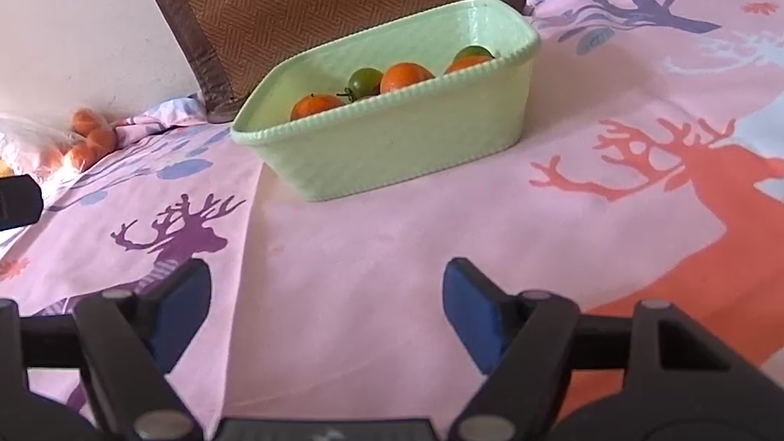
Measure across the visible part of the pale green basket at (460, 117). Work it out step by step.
Physical span ≈ 14.2 cm
Opposite edges: (248, 146), (531, 61)
Apparent span = sqrt((531 - 248)^2 + (146 - 61)^2) = 295 px
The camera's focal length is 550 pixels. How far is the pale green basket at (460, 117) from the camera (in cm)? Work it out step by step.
Depth = focal length * physical span / apparent span = 550 * 14.2 / 295 = 26.5 cm
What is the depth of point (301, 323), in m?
0.208
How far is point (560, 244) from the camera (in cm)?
19.2
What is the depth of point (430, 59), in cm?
38.7
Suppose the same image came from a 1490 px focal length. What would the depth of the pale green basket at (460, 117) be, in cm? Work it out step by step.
Depth = focal length * physical span / apparent span = 1490 * 14.2 / 295 = 71.7 cm
